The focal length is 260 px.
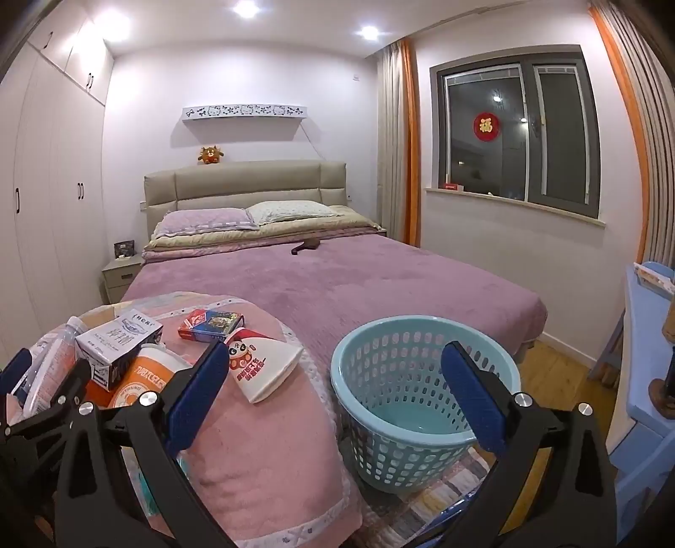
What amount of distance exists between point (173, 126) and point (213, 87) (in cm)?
51.2

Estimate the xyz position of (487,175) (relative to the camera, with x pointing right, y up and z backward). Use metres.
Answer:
(1.197, 0.790, -1.725)

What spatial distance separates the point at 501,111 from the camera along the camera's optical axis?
142.4 centimetres

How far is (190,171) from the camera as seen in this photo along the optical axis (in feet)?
5.899

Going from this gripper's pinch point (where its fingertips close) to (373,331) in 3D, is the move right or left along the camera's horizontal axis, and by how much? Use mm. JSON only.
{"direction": "right", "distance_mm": 57}

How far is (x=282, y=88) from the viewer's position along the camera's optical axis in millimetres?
2016

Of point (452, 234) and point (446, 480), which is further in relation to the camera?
point (452, 234)

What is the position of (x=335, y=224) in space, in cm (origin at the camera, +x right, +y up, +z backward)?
(-1.3, 36.1, -188.3)

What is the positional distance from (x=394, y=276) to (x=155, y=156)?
2.206 metres

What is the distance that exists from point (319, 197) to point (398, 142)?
941mm

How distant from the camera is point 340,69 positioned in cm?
218.6

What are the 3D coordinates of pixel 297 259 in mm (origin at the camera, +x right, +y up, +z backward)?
(-210, 79, -1369)

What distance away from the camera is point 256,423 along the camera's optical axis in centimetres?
21.2

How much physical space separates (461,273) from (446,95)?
72.00 inches

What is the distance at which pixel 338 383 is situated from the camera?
11.27 inches

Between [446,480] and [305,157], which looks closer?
[446,480]

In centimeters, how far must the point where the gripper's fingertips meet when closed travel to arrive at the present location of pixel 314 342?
55.0

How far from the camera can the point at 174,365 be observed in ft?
0.646

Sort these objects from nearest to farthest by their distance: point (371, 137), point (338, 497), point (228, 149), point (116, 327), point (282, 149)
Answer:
point (338, 497), point (116, 327), point (228, 149), point (282, 149), point (371, 137)

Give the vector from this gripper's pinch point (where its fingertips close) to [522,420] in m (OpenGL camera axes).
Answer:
(0.055, -0.008, 0.075)

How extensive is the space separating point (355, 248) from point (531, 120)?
1644 millimetres

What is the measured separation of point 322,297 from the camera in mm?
919

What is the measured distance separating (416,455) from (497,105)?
228.0 centimetres

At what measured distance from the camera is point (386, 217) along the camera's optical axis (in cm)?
264.4

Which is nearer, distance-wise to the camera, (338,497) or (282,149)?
(338,497)

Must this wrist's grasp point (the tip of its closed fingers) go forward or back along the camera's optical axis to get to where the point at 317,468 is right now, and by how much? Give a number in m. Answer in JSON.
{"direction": "forward", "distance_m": 0.045}

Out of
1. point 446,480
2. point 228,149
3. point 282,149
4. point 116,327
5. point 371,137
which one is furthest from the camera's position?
point 371,137
